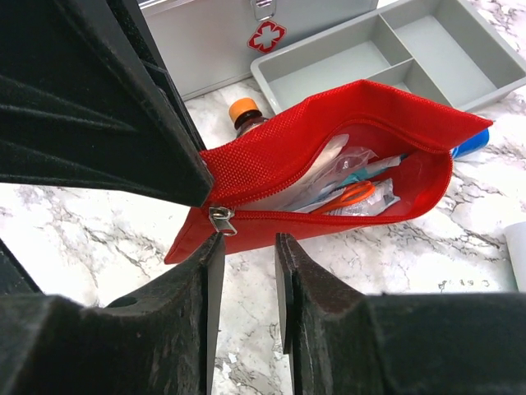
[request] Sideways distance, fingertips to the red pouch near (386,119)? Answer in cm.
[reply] 7.5cm right
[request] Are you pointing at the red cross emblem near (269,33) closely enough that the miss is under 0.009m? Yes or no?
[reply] No
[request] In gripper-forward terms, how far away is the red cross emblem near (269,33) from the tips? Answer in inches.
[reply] About 9.5in
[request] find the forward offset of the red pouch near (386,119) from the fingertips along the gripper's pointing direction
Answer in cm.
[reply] About 6.4cm
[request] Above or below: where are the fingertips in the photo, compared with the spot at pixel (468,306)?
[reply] Above
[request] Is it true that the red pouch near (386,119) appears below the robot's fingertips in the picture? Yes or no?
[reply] No
